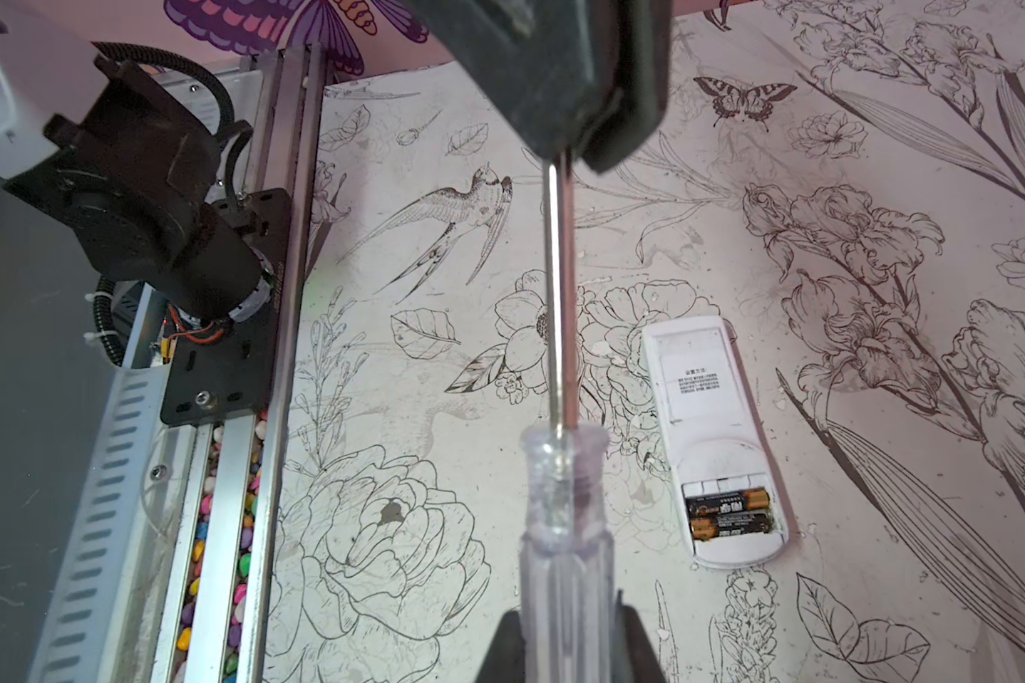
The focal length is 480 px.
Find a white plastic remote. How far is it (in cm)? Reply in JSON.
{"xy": [727, 504], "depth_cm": 26.9}
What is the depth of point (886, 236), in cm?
35.9
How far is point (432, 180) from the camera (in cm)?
42.4
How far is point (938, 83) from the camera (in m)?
0.43
